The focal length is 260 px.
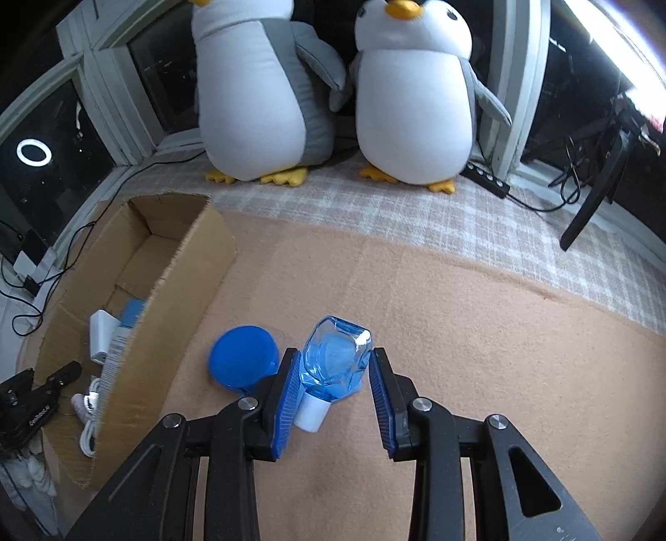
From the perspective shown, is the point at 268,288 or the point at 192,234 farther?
the point at 268,288

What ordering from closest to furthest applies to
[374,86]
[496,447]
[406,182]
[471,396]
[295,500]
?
[496,447] → [295,500] → [471,396] → [374,86] → [406,182]

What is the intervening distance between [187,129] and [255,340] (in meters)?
0.522

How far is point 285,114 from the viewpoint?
209mm

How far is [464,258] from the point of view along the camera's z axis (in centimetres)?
19.7

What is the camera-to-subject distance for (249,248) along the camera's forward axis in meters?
0.228

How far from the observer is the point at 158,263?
0.748ft

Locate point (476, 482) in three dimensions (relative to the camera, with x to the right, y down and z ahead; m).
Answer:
(0.042, 0.058, 0.051)

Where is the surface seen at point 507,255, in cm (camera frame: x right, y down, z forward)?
(15.8, -3.0, 19.6)

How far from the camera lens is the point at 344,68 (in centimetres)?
18.1

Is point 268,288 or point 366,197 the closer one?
point 268,288

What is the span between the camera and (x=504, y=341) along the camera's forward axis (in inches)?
6.21

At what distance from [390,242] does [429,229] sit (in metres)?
0.042

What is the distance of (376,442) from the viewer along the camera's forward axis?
0.137m

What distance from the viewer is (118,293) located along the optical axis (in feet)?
0.715

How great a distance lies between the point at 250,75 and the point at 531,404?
365 mm

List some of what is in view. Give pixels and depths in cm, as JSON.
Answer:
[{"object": "blue bottle", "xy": [335, 360], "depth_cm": 11.9}, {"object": "tan blanket-like covering", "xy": [416, 312], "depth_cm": 17.9}, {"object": "checked cloth", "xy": [479, 225], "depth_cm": 21.6}]

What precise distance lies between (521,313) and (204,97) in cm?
38.3
